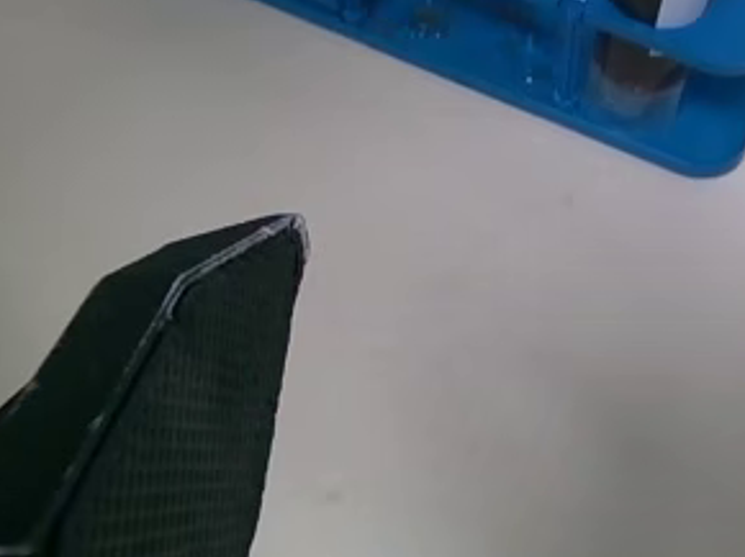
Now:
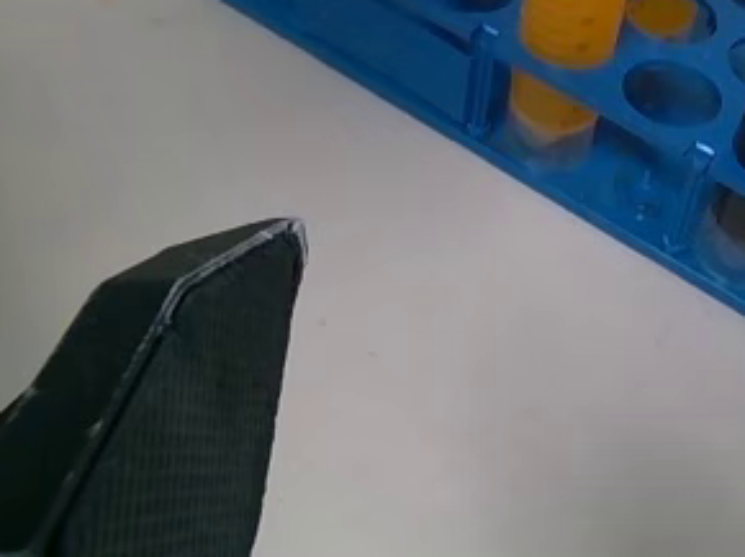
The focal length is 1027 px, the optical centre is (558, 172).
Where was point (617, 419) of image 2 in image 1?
[530, 271]
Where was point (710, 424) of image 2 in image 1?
[621, 263]
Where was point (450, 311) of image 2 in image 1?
[350, 194]
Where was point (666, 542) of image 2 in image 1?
[593, 376]
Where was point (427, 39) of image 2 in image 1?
out of view
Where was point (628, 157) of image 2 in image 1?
[507, 25]
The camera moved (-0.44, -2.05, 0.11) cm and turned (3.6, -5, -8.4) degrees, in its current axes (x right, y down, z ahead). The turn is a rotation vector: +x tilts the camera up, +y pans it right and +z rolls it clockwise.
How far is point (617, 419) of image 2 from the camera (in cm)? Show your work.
Same point in image 1: (530, 271)
Lens distortion: small
With the camera's turn undone = (530, 271) rotated by (-3.6, 5, 8.4) degrees = (600, 338)
Shift in y = 338 - 419 = -81 px
Pixels from centre = 338 - 172 = 166 px
Depth = (focal length * move down - pixels from centre * move ahead) / shift = (1027 * (-2.05) - 166 * 0.11) / (-81) = (-2105.35 - 18.26) / (-81) = -2123.61 / (-81) = 26.2 cm
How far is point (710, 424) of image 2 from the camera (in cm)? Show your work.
Same point in image 1: (621, 263)
Lens distortion: small
With the camera's turn undone = (621, 263) rotated by (-3.6, 5, 8.4) degrees = (693, 344)
Shift in y = 344 - 424 = -80 px
Pixels from centre = 344 - 172 = 172 px
Depth = (focal length * move down - pixels from centre * move ahead) / shift = (1027 * (-2.05) - 172 * 0.11) / (-80) = (-2105.35 - 18.92) / (-80) = -2124.27 / (-80) = 26.6 cm
